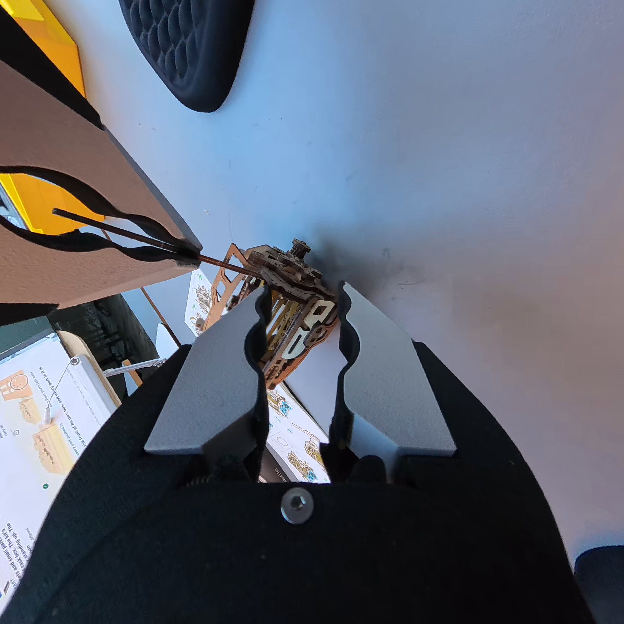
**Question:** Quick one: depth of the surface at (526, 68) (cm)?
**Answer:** Roughly 9.7 centimeters

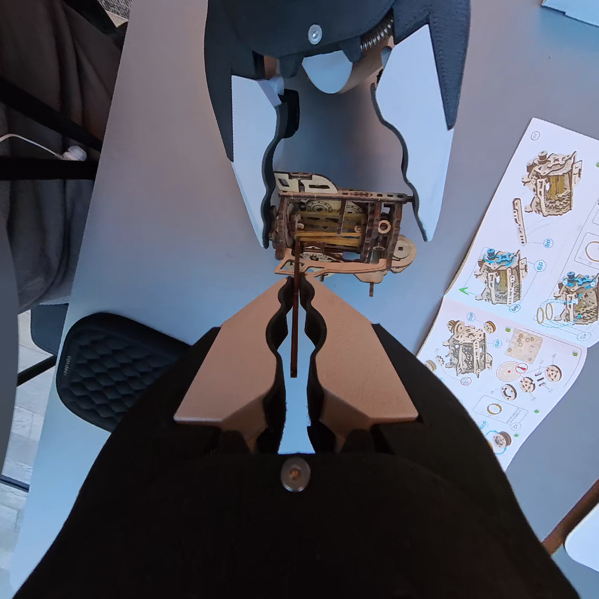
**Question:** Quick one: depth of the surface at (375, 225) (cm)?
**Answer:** Roughly 16.1 centimeters

